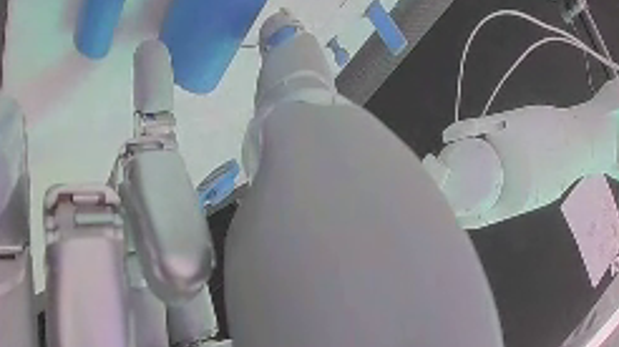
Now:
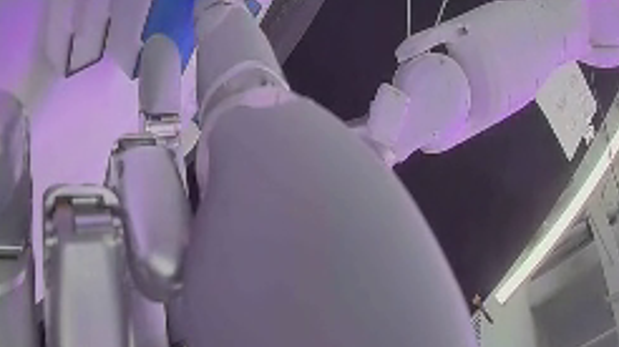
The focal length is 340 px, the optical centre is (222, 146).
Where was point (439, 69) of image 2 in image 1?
[477, 151]
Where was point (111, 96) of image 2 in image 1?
[238, 86]
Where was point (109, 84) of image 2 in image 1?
[241, 74]
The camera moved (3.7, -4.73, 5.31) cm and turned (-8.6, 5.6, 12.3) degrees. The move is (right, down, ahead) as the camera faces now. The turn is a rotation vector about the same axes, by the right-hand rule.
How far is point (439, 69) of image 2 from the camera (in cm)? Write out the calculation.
Same point in image 1: (477, 151)
Lens distortion: too large to triangulate
Depth ≈ 30.1 cm
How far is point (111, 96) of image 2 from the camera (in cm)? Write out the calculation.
Same point in image 1: (238, 86)
Lens distortion: too large to triangulate
Depth ≈ 17.9 cm
